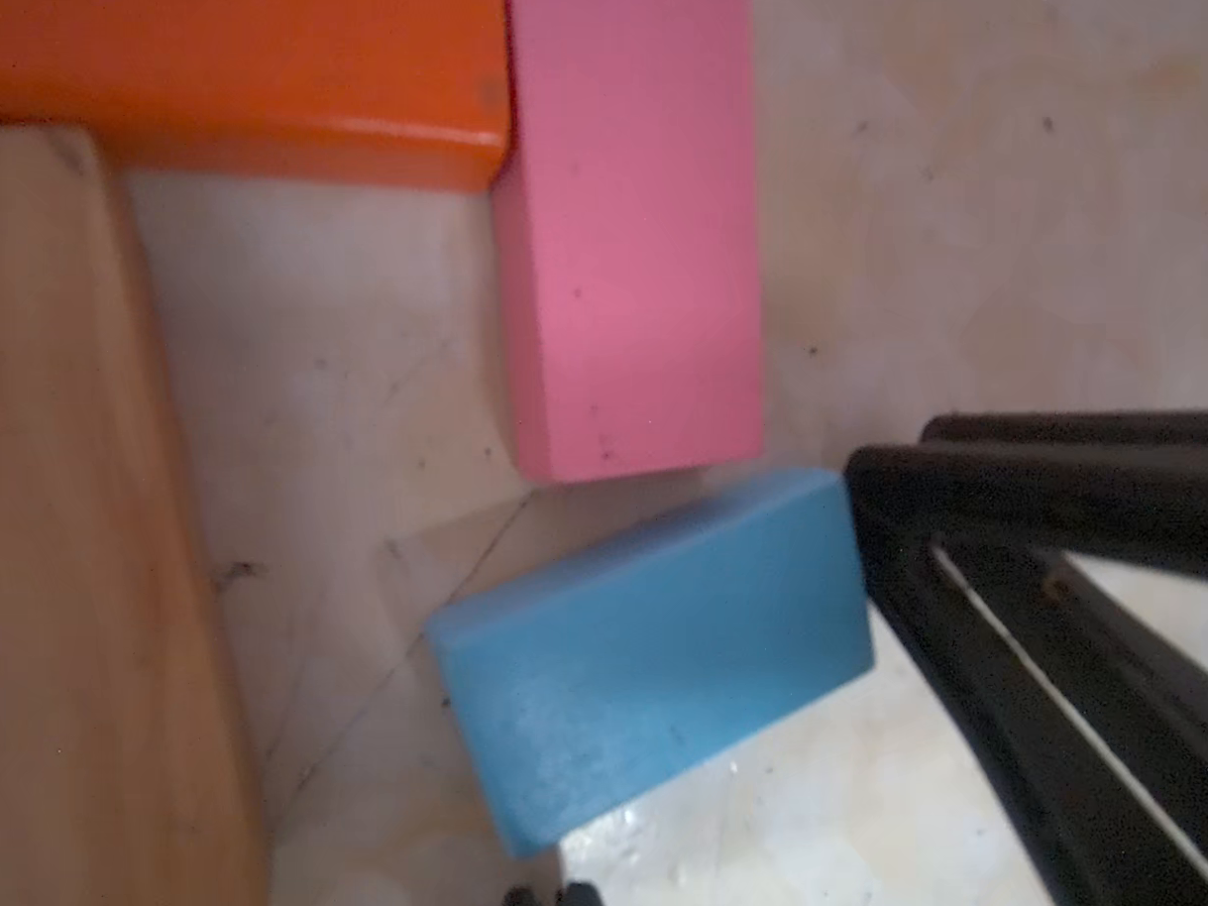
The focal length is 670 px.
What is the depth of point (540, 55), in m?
0.068
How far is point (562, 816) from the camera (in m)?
0.081
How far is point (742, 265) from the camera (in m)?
0.079
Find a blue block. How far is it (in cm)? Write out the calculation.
Pixel: (630, 658)
Edge pixels: (464, 740), (860, 574)
Size in the image = sqrt((860 - 464)**2 + (740 - 574)**2) = 429 px
Actual size ~ 5.6 cm
Depth = focal length * actual size / size in the image = 670 * 5.6 / 429 = 8.7 cm
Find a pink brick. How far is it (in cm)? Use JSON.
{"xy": [624, 191], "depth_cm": 7.3}
